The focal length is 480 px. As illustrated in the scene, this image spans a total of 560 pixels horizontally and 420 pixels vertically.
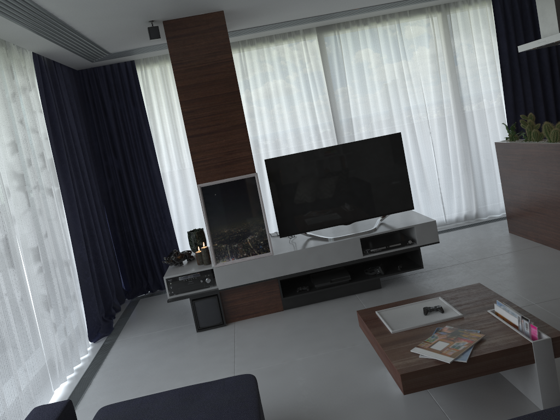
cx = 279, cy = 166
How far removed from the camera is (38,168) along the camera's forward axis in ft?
12.6

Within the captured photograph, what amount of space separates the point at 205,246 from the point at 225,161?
0.77 metres

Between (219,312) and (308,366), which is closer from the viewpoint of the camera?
(308,366)

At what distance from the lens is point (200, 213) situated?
18.0 feet

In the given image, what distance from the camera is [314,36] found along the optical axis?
18.1 ft

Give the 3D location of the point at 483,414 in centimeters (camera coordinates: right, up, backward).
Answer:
(97, -119, -232)

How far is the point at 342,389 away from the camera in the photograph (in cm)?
276

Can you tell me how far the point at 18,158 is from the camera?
3.39 meters

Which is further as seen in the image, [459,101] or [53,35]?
[459,101]

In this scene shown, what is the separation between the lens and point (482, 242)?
16.1 feet

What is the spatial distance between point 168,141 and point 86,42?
63.6 inches

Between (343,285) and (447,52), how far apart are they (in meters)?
3.14

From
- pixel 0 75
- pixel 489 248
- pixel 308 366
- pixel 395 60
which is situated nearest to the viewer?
pixel 308 366

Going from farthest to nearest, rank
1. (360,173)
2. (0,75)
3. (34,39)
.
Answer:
1. (360,173)
2. (34,39)
3. (0,75)

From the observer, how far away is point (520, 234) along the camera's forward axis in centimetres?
484

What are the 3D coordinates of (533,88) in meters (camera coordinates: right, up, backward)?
(3.00, 0.93, -5.71)

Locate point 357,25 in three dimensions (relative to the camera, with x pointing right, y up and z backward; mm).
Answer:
(886, 1619, -5528)

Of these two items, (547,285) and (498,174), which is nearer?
(547,285)

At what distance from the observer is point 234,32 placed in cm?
481

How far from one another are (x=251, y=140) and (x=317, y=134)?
76 cm

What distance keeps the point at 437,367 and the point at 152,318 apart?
3.10 m

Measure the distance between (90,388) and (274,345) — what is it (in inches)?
52.2

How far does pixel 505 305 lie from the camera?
8.33 feet
